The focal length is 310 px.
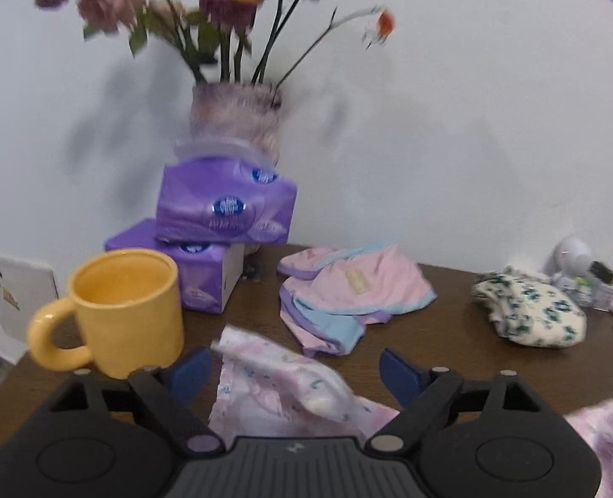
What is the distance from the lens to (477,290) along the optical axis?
0.420 metres

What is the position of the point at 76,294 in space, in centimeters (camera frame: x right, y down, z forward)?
(-17.9, 3.1, 19.3)

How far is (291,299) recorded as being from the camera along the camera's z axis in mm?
337

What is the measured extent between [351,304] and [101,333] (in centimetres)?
25.9

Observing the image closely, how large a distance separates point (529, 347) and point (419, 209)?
29.3 cm

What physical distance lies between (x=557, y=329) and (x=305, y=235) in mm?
437

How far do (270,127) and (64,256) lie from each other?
58.5 centimetres

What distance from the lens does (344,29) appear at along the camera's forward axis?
1.335 feet

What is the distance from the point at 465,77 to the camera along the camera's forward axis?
1.383 ft

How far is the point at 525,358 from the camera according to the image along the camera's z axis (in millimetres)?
310

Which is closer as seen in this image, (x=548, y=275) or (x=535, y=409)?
(x=535, y=409)

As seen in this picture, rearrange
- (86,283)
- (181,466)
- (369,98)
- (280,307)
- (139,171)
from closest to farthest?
(181,466)
(86,283)
(280,307)
(369,98)
(139,171)

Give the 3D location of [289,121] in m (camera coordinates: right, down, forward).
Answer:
(-0.026, -0.206, 0.472)

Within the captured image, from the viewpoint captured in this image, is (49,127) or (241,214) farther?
(49,127)

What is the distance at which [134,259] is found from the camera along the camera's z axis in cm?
25.6

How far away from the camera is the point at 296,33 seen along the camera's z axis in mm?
413

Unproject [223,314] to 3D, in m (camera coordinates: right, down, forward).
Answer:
(-0.088, 0.069, 0.317)

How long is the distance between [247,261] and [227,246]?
13.3 centimetres

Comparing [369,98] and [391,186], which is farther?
[391,186]

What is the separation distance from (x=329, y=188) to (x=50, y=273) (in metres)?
0.710

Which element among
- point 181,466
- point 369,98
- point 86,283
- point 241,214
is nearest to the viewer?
point 181,466

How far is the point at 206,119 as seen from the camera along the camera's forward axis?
0.353 m

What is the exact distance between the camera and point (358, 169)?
1.636 feet
